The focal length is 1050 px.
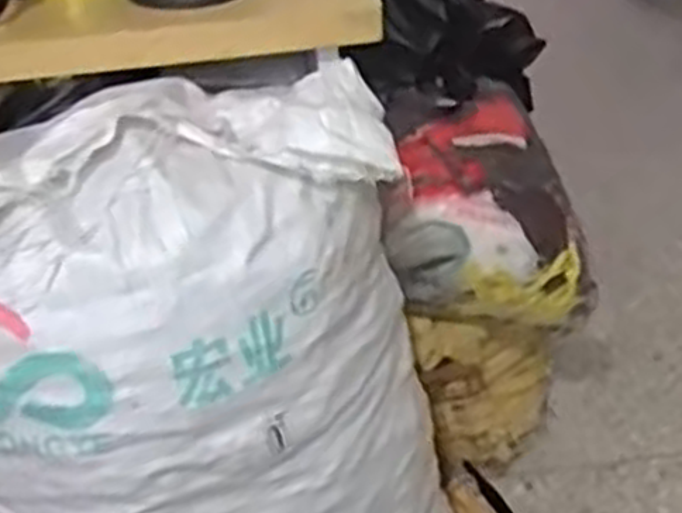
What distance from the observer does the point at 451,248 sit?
1.290 metres

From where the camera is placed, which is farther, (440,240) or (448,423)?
(448,423)

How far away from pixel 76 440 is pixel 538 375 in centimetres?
88.2

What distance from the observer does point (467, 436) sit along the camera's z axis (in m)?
1.630

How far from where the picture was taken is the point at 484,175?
4.513 ft

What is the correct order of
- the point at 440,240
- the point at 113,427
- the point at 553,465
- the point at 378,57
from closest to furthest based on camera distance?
the point at 113,427 → the point at 440,240 → the point at 378,57 → the point at 553,465

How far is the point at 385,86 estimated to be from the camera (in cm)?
150.0

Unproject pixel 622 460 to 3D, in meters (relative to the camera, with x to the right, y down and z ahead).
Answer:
(0.428, 0.308, 1.627)

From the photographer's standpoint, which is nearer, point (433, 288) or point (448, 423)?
point (433, 288)

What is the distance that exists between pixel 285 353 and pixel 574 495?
75.5 centimetres

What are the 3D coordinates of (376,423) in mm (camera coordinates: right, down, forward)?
(36, 165, 1065)

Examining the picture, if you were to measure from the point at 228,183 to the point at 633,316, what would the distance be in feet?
3.794

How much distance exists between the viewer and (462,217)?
51.11 inches

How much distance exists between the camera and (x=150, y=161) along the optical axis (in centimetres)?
96.0

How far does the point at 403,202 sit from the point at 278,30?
26.5cm

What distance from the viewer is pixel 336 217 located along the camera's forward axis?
1.005 m

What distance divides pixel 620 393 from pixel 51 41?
1.097 meters

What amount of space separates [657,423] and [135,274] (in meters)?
1.056

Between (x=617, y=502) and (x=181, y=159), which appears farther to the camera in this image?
(x=617, y=502)

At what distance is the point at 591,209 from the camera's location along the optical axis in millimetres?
2198

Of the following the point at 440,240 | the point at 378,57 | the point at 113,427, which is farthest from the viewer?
the point at 378,57

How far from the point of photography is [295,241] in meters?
0.989

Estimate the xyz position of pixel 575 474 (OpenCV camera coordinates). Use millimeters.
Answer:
(352, 324, 1604)
